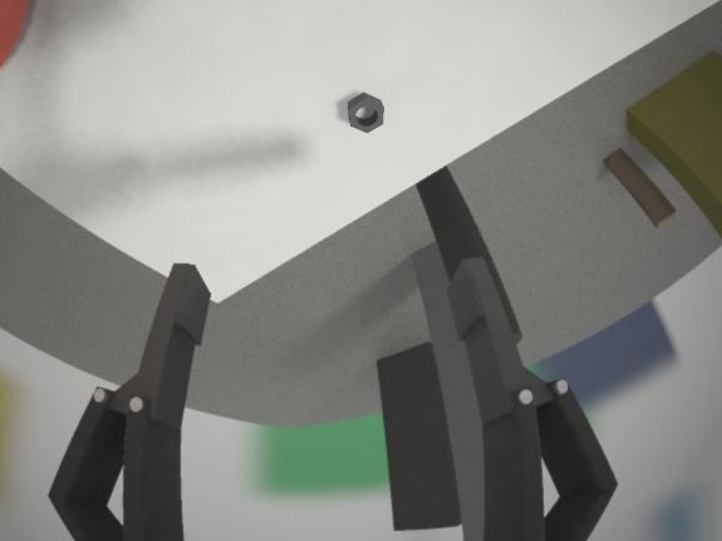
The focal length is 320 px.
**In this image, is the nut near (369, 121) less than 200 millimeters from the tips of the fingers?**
yes

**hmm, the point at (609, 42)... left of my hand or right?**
right

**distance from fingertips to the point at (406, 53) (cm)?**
approximately 12.6 centimeters

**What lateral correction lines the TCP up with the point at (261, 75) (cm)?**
3.5 centimeters left

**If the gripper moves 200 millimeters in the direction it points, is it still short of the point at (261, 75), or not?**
no

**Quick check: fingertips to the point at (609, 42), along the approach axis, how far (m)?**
approximately 0.109 meters

